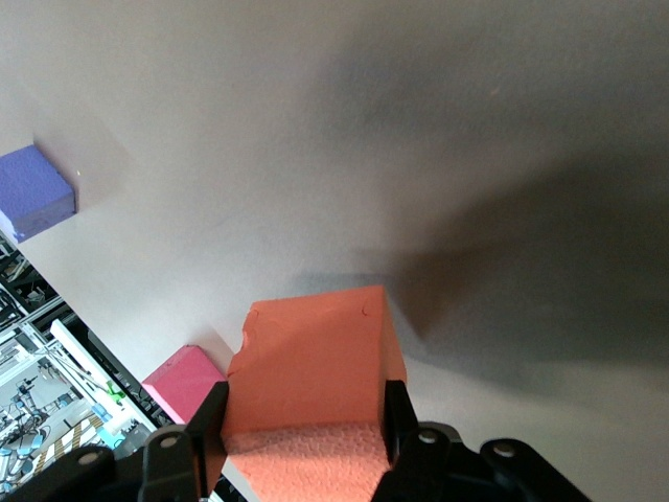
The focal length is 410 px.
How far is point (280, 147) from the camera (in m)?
0.174
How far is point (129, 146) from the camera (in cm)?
26.1
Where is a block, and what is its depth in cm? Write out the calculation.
Location: (184, 379)
Edge pixels: (161, 405), (210, 361)
Apparent span = sqrt((210 - 161)^2 + (405 - 361)^2) = 66 px
Actual span ≈ 6.8 cm
Depth = focal length * actual span / apparent span = 410 * 6.8 / 66 = 42.2 cm
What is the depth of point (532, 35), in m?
0.096
